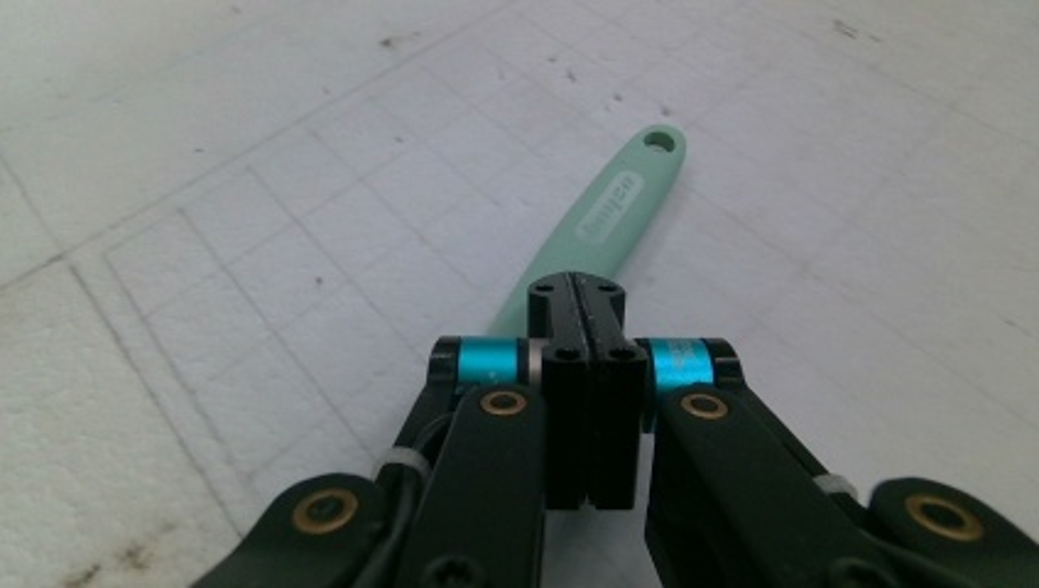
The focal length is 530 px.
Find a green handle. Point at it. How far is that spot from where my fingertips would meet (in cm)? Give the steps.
Where the fingertips would meet: pixel (565, 329), depth: about 11.4 cm
Green handle: pixel (594, 238), depth: about 10.7 cm
Ahead = object depth - fingertip depth = 10.7 - 11.4 = -0.7 cm
Right of the fingertips: about 0.5 cm
Down from the fingertips: about -1.9 cm
Straight-line distance = sqrt(ahead^2 + right^2 + down^2) = sqrt((-0.7)^2 + 0.5^2 + (-1.9)^2) = 2.1 cm
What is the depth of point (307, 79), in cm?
15.9
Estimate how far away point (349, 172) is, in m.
0.140
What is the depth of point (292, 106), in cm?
15.3
